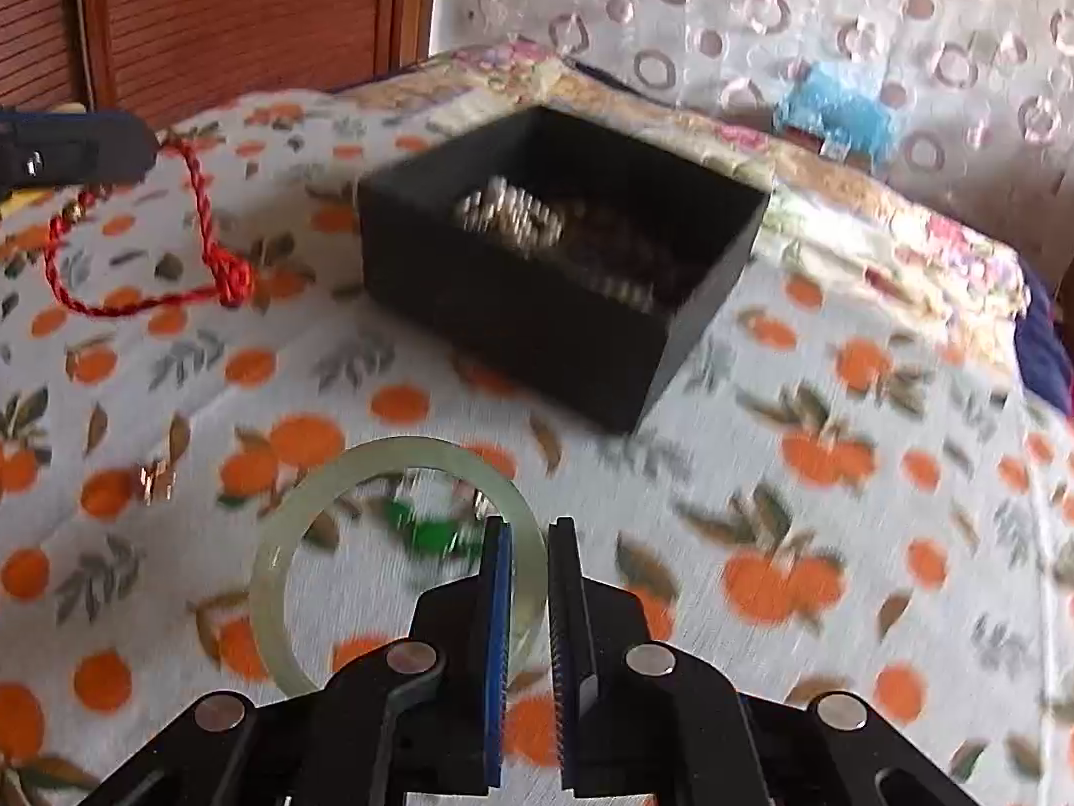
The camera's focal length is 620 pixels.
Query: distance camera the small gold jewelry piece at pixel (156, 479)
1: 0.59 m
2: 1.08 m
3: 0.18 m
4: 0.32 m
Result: 3: 0.18 m
